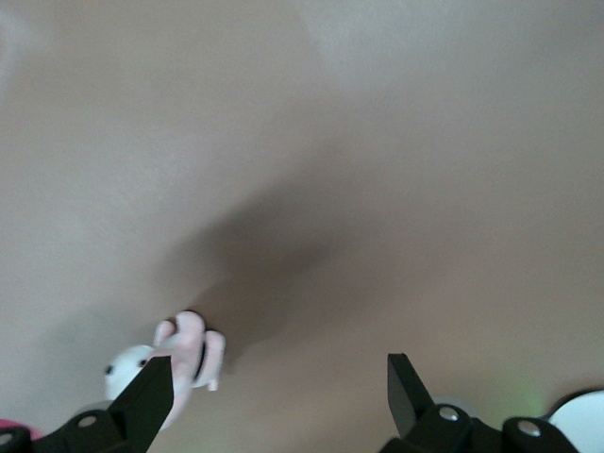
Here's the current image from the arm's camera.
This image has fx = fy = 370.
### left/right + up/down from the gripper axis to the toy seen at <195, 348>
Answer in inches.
5.9 in left, 6.6 in down.

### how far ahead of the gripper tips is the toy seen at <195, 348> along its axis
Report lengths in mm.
372 mm.

